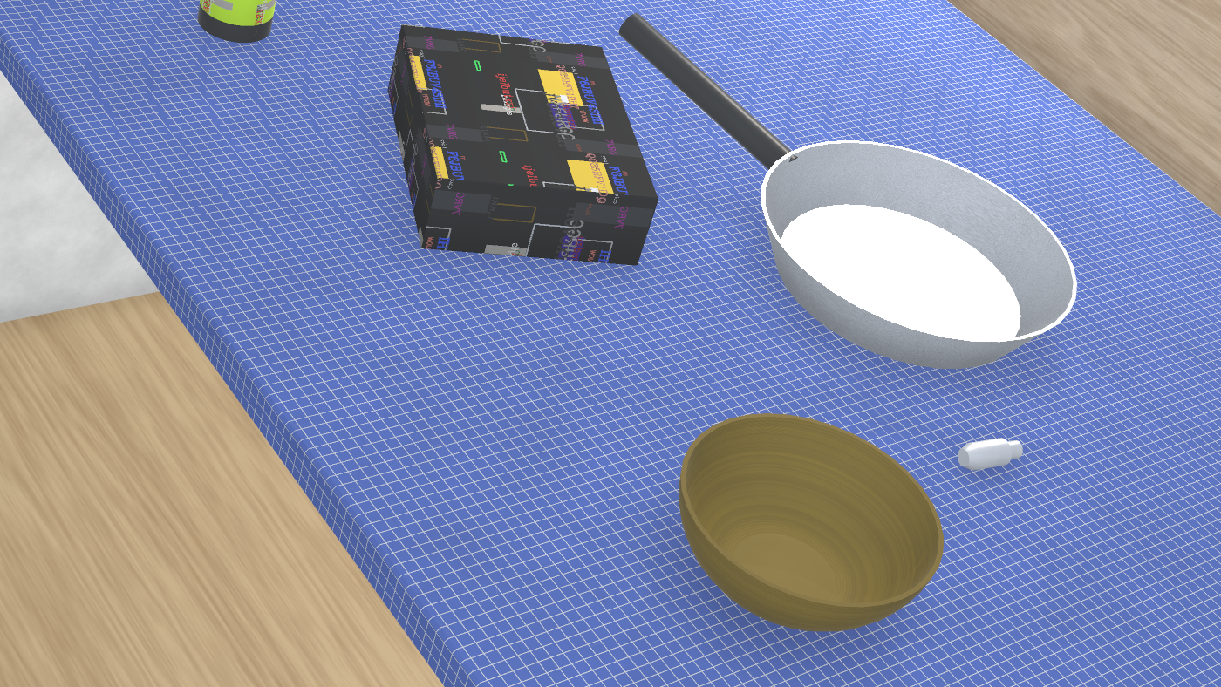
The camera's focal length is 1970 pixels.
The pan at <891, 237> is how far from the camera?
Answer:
149 centimeters
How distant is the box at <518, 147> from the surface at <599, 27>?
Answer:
32 centimeters
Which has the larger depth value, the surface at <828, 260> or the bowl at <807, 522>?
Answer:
the surface at <828, 260>
